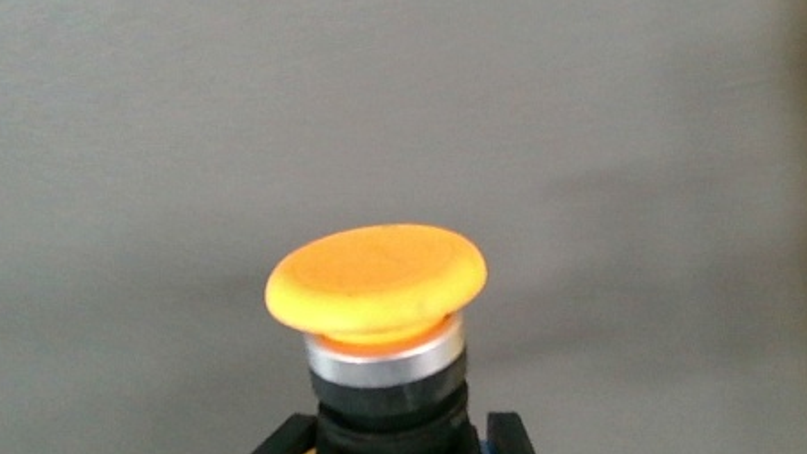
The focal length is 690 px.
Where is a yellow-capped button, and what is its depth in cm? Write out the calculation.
Location: (375, 286)
Edges: (269, 306), (485, 270)
Size in the image = sqrt((485 - 269)^2 + (306 - 270)^2) = 219 px
Real size: about 4.1 cm
Distance = focal length * real size / size in the image = 690 * 4.1 / 219 = 12.9 cm
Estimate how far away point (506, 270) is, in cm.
24.4
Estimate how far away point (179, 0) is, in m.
0.222
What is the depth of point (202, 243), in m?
0.245
